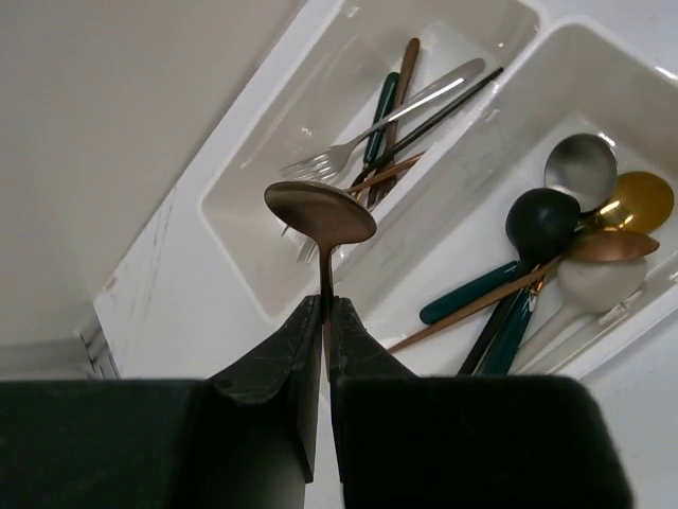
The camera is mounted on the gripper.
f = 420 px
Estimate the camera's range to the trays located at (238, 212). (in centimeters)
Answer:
Somewhere near 38.2 cm.
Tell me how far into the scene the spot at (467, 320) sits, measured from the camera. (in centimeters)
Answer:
I'd say 31.8 cm.
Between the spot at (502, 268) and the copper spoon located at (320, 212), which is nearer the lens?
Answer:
The copper spoon located at (320, 212) is nearer the lens.
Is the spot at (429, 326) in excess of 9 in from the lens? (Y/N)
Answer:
Y
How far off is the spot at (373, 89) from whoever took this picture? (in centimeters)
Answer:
It's about 37.4 cm away.
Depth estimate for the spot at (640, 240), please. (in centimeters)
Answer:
The depth is 23.1 cm.
